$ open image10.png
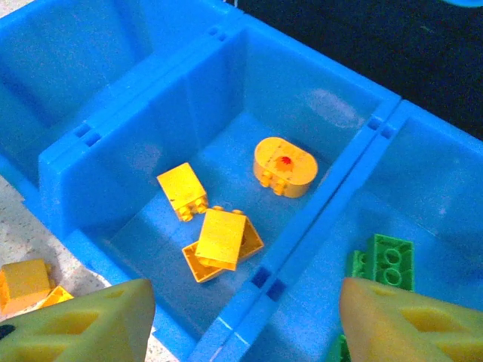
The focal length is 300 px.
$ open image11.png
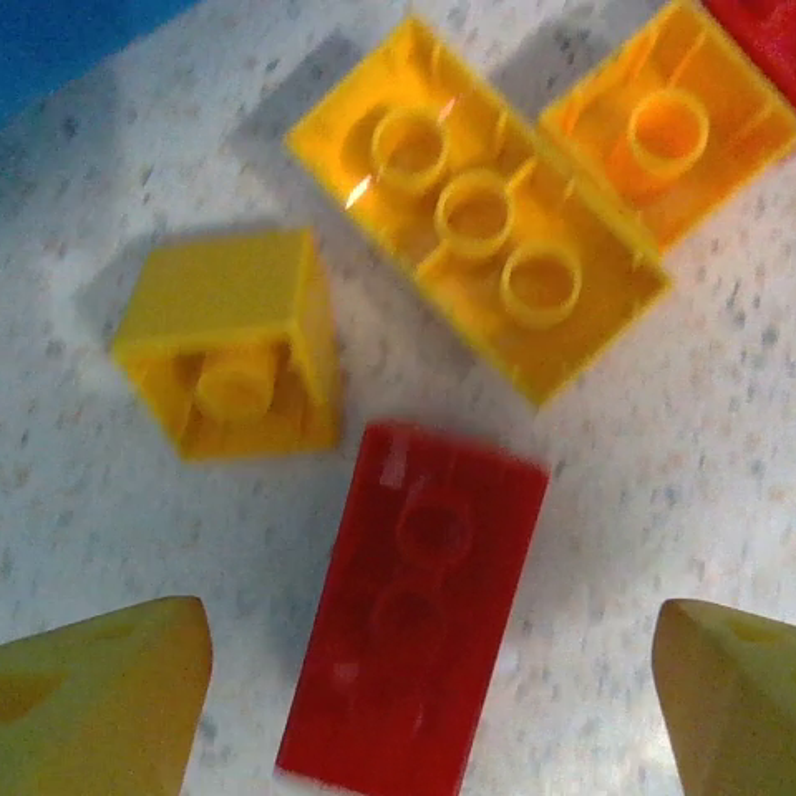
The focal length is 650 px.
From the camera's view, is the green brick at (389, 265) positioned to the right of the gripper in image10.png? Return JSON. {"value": true}
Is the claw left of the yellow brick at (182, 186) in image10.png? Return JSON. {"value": false}
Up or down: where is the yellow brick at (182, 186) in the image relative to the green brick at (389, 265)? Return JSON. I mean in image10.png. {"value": "up"}
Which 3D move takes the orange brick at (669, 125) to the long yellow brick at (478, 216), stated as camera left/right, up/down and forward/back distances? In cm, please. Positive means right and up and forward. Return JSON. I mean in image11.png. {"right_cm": -3.2, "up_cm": -1.5, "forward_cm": 0.3}
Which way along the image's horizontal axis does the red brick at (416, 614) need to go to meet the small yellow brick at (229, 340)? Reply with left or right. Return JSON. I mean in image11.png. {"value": "left"}
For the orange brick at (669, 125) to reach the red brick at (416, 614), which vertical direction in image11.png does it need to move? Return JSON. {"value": "down"}
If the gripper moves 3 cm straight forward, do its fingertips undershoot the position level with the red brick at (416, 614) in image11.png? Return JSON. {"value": false}
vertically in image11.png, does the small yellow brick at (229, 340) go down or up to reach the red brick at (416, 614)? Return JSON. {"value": "down"}
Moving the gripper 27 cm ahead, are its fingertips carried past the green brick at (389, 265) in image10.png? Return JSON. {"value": true}
